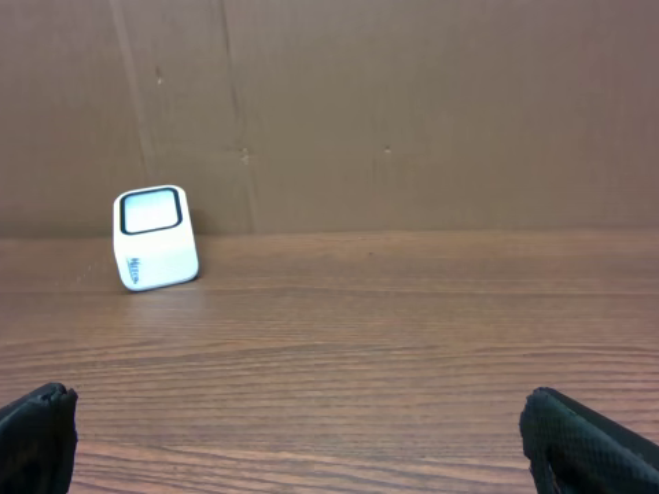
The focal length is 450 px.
deeper object, the spot at column 569, row 29 vs the spot at column 194, row 205 - the spot at column 194, row 205
camera range to the spot at column 242, row 196 - 63.6 centimeters
distance the spot at column 584, row 180 to the spot at column 415, row 394 - 39.9 centimeters
nearer item, the spot at column 595, row 221 vs the spot at column 415, row 394 - the spot at column 415, row 394
the spot at column 584, row 180 distance from lens - 58.0 centimeters
